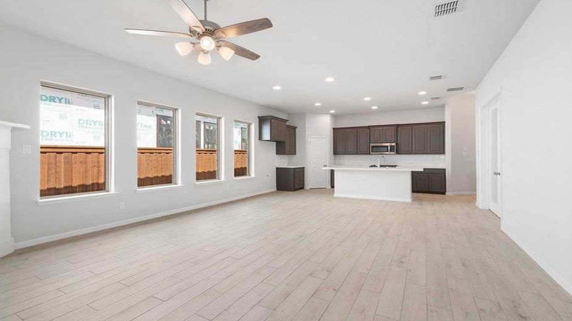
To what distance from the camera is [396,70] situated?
5162mm

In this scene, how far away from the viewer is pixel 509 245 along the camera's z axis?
3566 mm

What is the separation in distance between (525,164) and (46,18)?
609 cm

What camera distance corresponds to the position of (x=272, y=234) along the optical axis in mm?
4003

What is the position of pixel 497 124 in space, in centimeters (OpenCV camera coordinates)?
(392, -67, 502)

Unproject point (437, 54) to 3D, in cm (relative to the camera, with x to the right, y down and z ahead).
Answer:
(247, -174, 437)

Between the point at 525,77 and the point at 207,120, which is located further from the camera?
the point at 207,120

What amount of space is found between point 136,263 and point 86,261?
0.62 metres

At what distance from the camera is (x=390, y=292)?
2.31 m

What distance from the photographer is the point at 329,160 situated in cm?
1019

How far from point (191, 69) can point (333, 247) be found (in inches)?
158

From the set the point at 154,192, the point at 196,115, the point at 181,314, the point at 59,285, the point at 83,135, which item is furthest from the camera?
the point at 196,115

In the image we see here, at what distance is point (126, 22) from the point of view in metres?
3.18

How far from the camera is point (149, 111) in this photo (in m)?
5.11

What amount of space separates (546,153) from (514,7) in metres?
1.68

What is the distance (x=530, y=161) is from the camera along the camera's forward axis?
3198 mm

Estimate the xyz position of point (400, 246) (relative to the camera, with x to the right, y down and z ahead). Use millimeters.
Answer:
(1504, 1144, 3512)

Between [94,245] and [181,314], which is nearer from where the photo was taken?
[181,314]

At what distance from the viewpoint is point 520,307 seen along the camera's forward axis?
6.94 ft

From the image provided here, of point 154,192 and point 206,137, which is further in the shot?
point 206,137

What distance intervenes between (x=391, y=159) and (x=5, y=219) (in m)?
9.97

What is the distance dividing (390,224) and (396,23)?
318 centimetres

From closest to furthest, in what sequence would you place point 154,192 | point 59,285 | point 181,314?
point 181,314 → point 59,285 → point 154,192
